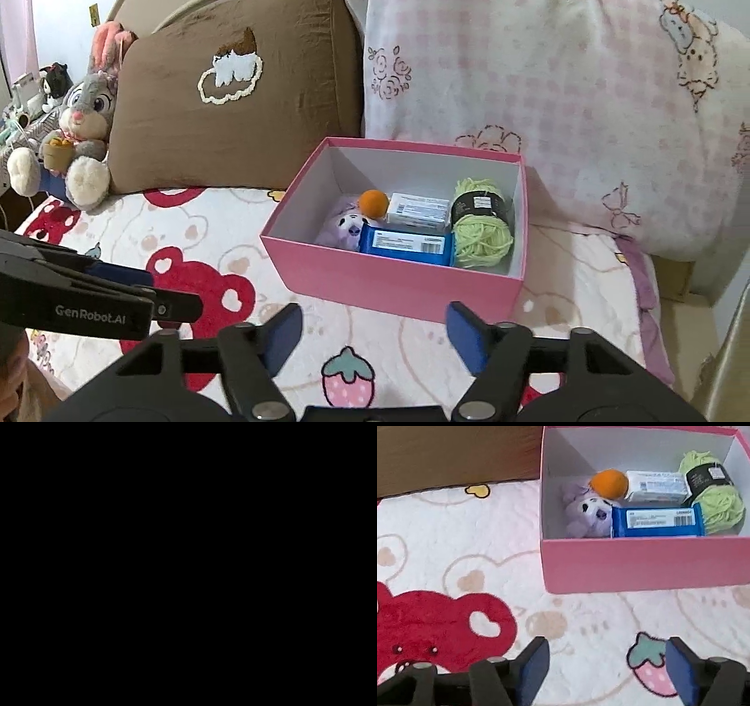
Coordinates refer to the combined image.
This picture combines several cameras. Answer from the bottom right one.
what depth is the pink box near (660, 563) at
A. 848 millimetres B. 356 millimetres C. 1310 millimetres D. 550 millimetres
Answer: B.
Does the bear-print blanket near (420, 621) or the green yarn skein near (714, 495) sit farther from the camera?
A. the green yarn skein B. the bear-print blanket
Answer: A.
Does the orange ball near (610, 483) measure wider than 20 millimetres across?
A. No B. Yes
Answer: B.
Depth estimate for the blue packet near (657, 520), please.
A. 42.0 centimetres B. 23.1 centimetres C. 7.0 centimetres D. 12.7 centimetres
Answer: A.
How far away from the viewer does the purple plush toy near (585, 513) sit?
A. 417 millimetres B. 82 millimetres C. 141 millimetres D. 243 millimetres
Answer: A.
